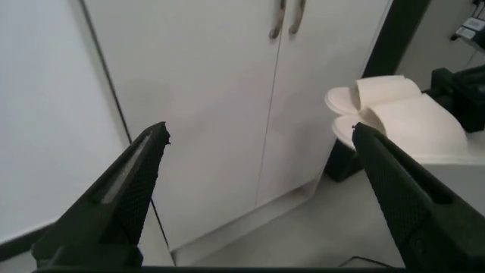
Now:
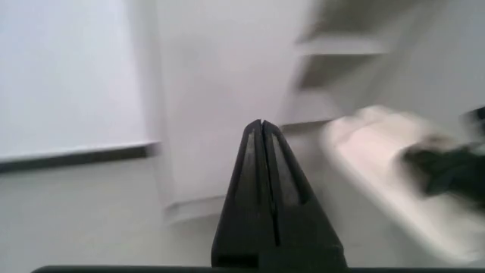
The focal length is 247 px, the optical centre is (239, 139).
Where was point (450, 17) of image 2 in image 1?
out of view
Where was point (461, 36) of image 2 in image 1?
out of view
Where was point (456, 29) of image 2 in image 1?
out of view
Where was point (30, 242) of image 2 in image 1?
out of view
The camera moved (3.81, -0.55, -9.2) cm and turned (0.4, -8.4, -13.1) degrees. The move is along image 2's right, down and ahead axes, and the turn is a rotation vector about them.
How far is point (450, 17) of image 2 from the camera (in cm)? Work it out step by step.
In image 1: out of view, so can't triangulate
Estimated depth: about 47.4 cm
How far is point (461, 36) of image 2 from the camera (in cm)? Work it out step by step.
In image 1: out of view, so can't triangulate
Estimated depth: about 47.3 cm
